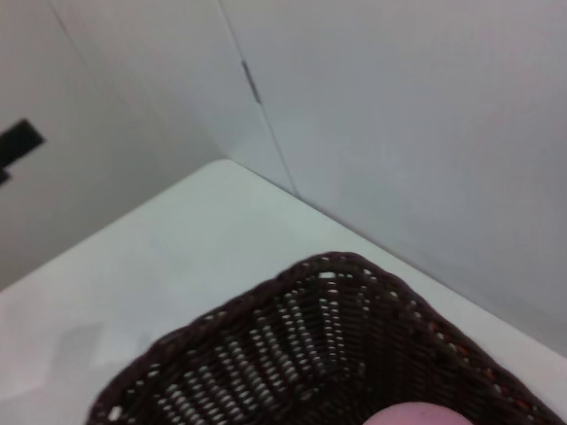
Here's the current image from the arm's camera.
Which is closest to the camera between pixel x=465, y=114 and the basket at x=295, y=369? pixel x=465, y=114
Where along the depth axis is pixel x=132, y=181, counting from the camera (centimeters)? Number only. 111.1
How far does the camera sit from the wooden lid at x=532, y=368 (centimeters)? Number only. not found
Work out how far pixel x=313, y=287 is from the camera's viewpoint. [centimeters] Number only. 44.5
